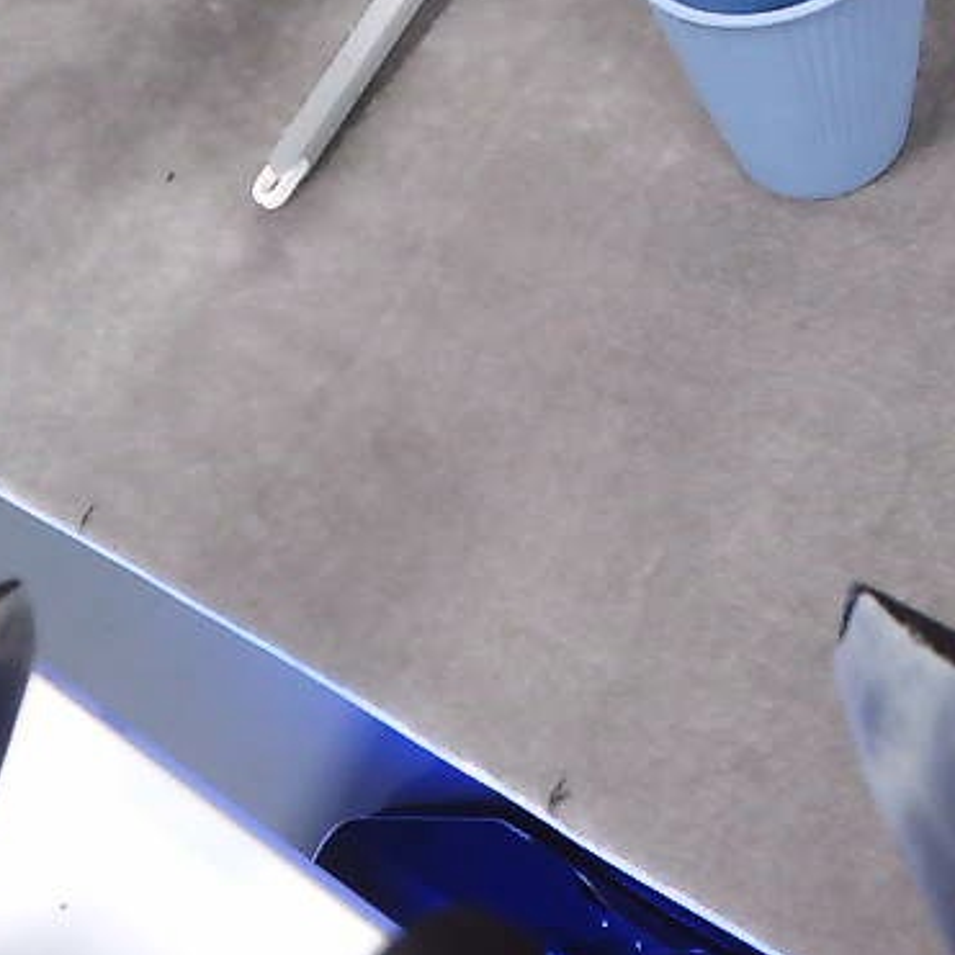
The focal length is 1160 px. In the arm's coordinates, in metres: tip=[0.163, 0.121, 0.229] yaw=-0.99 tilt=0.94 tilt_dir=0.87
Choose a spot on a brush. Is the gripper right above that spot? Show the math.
Brush: at (384, 29)
Going straight down, the gripper lands at: (727, 865)
Error right in the picture ~ -0.100 m
Error up in the picture ~ 0.321 m
Picture right, in the arm's axes = (cos(yaw), sin(yaw)) = (cos(-0.99), sin(-0.99)) = (0.549, -0.836)
Picture up, in the arm's axes = (-sin(yaw), cos(yaw)) = (0.836, 0.549)
Move = error right * picture right + error up * picture up = -0.100 * (0.549, -0.836) + 0.321 * (0.836, 0.549) = (0.213, 0.260) m
Target = tip + move = (0.163, 0.121) + (0.213, 0.260) = (0.376, 0.381) m
Distance to move = sqrt(0.213**2 + 0.260**2) = 0.336 m
Lined up (within 0.02 m)? 0.336 >= 0.02, so no
